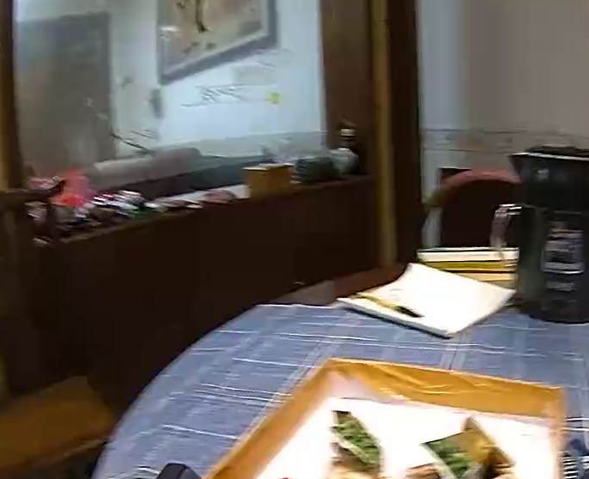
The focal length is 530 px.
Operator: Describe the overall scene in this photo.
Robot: A rounded table with a blue checked cloth stands in a room, holding a shallow box with some small packets in it, some white paper and a dark jug. Behind it, a dark wooden ledge is lined with assorted small items below a large pane of glass or mirror. A framed picture is visible in the pane.
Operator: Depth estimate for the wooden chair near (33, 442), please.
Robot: About 0.99m.
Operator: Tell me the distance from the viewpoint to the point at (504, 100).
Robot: About 1.91m.
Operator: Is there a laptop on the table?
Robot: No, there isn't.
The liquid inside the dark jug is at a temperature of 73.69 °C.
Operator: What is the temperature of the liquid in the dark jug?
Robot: The liquid in the dark jug is at 73.69 °C.
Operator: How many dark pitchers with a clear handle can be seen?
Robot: There is one dark pitcher with a clear handle.
